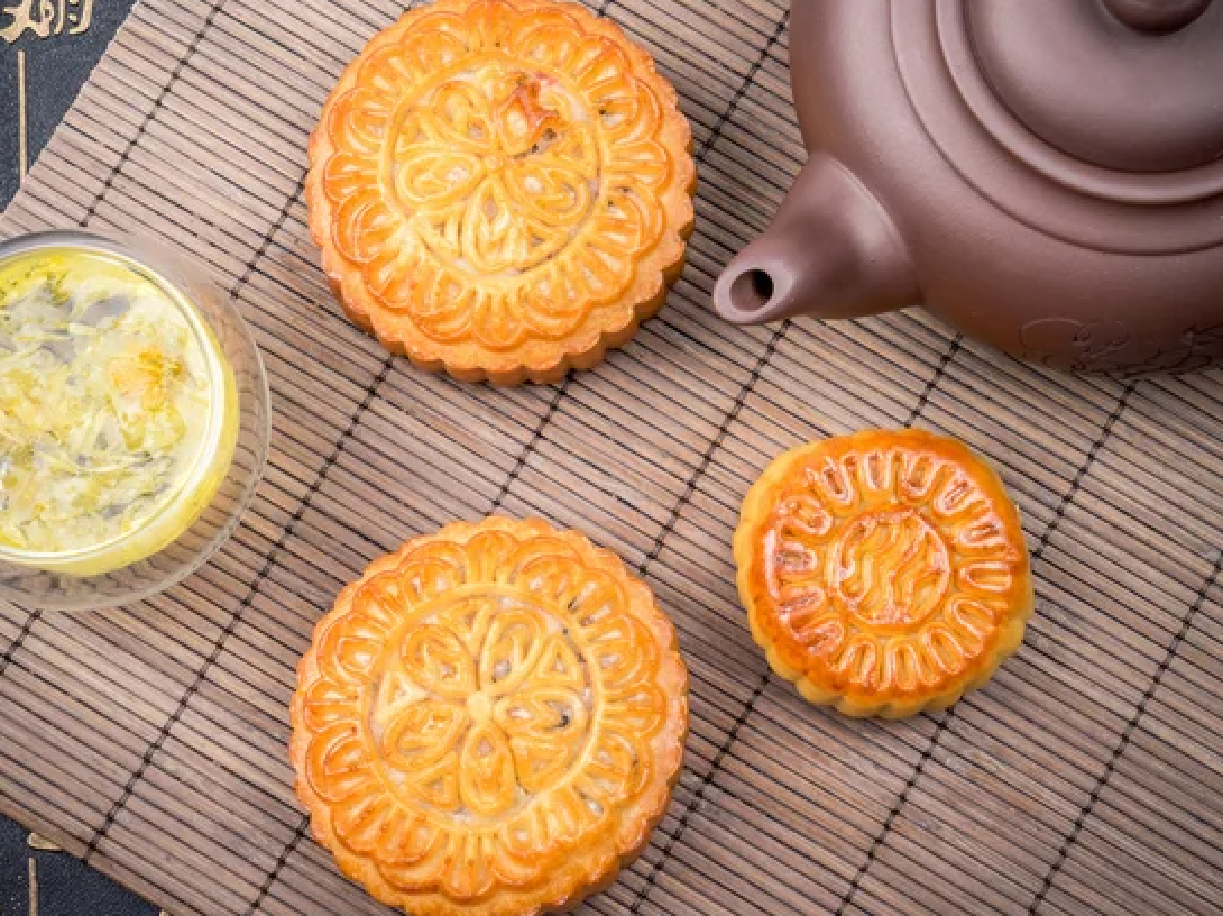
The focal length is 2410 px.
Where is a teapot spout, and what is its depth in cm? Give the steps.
Pixel: (820, 254)
Edges: (714, 301), (894, 225)
Size in pixels = sqrt((894 - 714)^2 + (301 - 225)^2) = 195 px
True size: about 3.5 cm
Depth = focal length * true size / size in pixels = 2410 * 3.5 / 195 = 43.3 cm
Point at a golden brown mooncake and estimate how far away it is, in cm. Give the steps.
Pixel: (490, 724)
Edges: (369, 890), (611, 553)
Size in pixels = sqrt((611 - 369)^2 + (890 - 553)^2) = 415 px
True size: about 8.1 cm
Depth = focal length * true size / size in pixels = 2410 * 8.1 / 415 = 47.0 cm
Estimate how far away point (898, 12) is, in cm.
42.6
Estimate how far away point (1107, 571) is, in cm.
49.6
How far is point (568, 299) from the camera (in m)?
0.478
